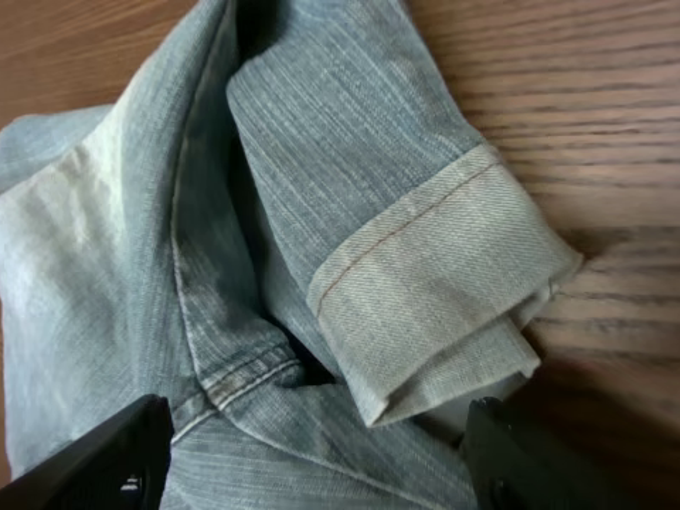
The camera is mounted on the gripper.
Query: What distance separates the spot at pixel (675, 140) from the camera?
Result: Somewhere near 12.4 centimetres.
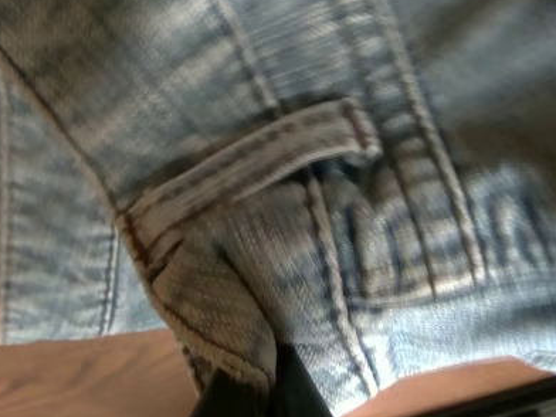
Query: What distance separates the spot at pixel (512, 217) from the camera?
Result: Somewhere near 19.8 centimetres.
